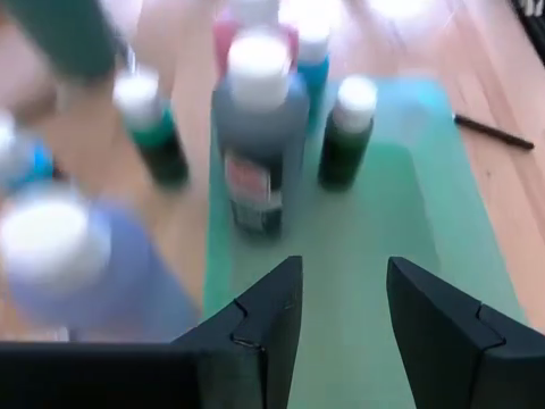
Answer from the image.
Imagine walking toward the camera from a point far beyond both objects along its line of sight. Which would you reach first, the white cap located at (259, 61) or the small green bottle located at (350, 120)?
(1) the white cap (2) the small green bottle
(2)
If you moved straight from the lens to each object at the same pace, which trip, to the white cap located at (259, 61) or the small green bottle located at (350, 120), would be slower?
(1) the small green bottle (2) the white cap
(1)
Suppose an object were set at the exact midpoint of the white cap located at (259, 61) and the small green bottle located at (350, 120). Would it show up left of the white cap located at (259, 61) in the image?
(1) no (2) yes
(1)
